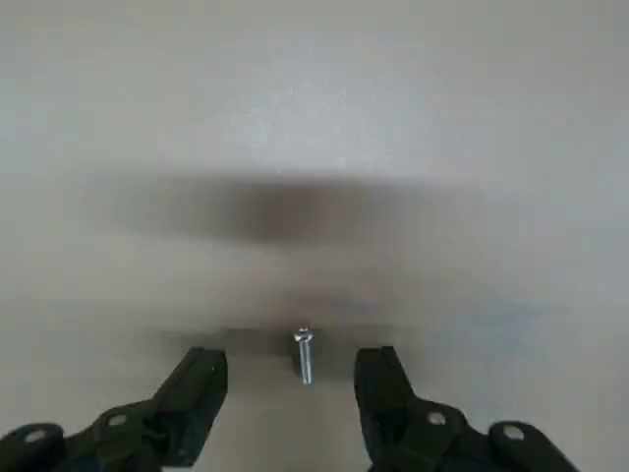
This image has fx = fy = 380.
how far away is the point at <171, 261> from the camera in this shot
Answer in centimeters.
17.9 cm
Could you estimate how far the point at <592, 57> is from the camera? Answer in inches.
6.6 in
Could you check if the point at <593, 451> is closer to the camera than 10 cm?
Nope
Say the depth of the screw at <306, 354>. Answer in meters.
0.185 m
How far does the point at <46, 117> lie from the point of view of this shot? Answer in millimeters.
167 mm
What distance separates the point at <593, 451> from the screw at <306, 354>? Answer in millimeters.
164 mm
